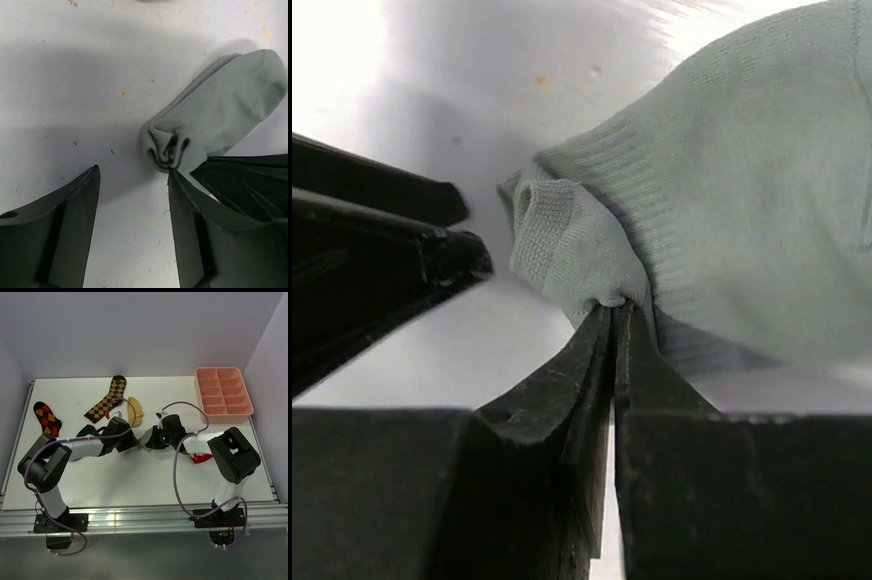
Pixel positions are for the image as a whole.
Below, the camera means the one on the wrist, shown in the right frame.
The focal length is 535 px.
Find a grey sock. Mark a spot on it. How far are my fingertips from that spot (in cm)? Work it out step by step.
Where the fingertips would meet: at (618, 318), depth ≈ 14.9 cm
Grey sock: at (830, 173), depth ≈ 11.4 cm
Ahead = object depth - fingertip depth = 11.4 - 14.9 = -3.5 cm
Right of the fingertips ≈ 4.7 cm
Down from the fingertips ≈ -3.5 cm
Straight-line distance = √(ahead² + right² + down²) = √((-3.5)² + 4.7² + (-3.5)²) = 6.8 cm
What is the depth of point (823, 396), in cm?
13.4
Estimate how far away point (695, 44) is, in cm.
13.9
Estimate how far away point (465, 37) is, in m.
0.181
